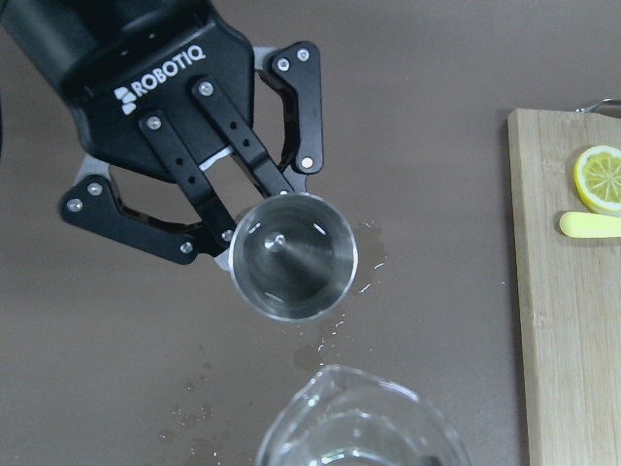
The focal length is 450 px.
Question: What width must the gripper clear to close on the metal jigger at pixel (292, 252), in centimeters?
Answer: 4.8 centimeters

